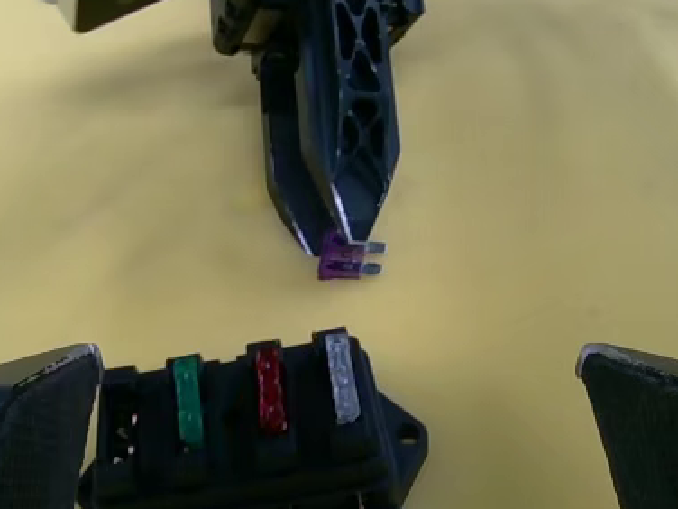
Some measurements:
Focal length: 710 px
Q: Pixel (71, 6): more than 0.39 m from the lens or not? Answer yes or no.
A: No
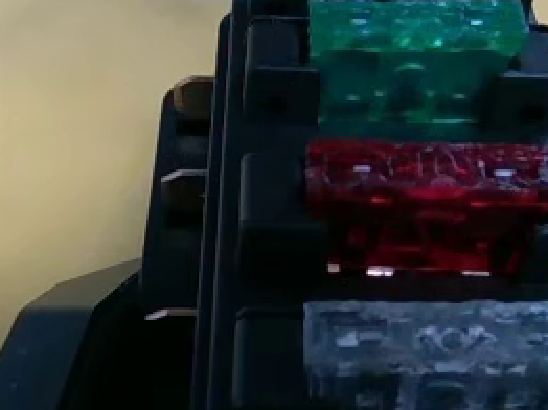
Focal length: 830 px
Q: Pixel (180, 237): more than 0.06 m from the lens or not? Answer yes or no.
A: Yes
